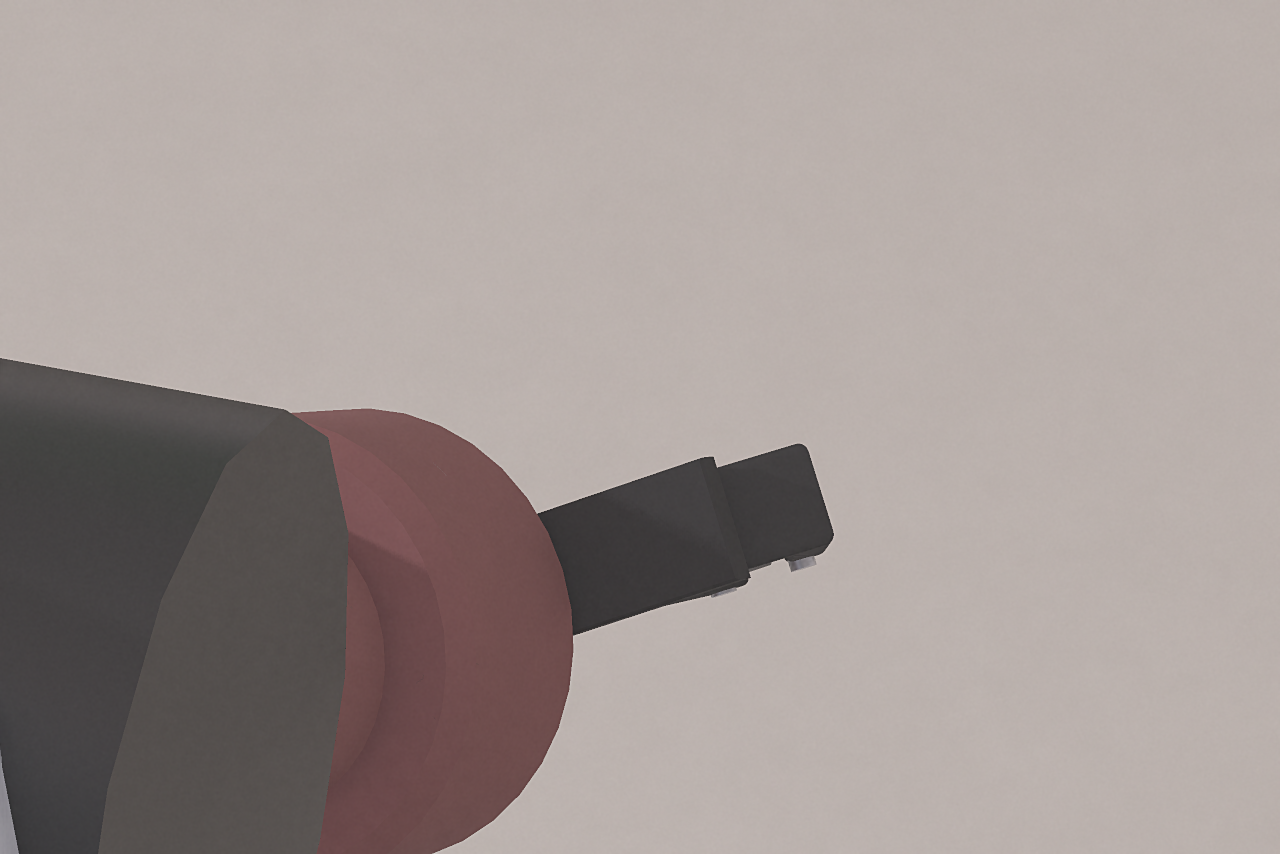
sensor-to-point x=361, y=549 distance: 2.1 ft
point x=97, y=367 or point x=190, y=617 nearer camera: point x=190, y=617
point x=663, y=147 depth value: 7.4 ft
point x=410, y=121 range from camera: 7.5 ft
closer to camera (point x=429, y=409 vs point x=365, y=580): point x=365, y=580
